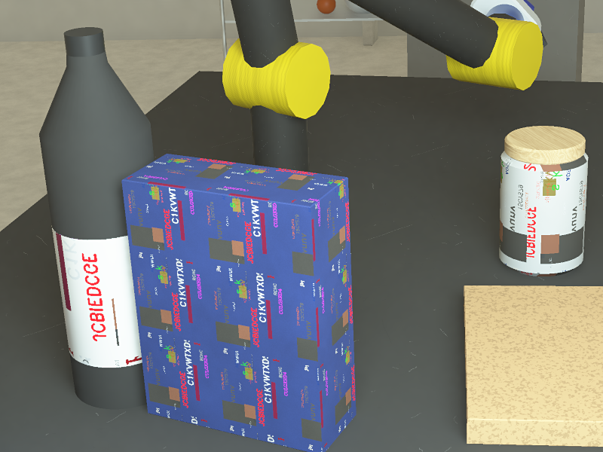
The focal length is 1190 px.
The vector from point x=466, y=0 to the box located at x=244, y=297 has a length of 1475 mm.
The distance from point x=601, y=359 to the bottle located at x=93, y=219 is 432 mm.
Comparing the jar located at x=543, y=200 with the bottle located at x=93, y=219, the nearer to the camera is the bottle.
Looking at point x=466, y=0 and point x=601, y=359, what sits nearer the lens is point x=601, y=359.
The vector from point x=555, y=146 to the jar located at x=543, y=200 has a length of 54 mm.
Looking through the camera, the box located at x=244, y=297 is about 899 mm away.
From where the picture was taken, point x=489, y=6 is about 1519 mm away.
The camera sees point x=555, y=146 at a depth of 1152 mm.
